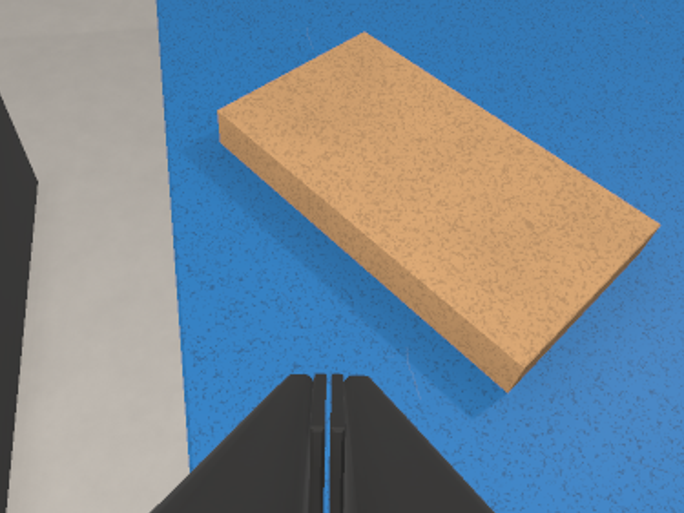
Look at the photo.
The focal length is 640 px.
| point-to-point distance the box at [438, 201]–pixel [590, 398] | 0.135 metres |
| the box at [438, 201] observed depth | 0.382 metres |
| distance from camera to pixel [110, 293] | 1.258 metres |
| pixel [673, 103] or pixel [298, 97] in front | pixel [298, 97] |
